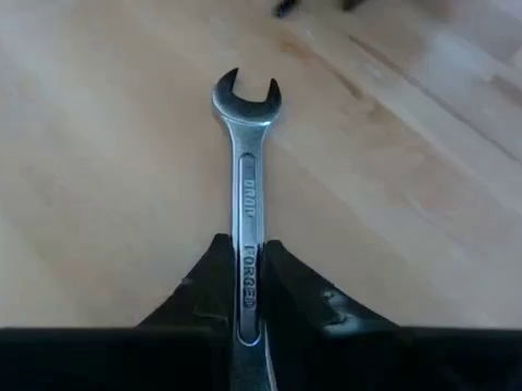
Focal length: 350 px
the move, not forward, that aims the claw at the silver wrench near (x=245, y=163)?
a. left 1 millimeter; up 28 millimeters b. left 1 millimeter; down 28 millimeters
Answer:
a
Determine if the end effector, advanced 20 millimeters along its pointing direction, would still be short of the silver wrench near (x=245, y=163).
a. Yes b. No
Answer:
b
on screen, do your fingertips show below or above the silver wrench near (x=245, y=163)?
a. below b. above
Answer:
a
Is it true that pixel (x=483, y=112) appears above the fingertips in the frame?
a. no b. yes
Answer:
b
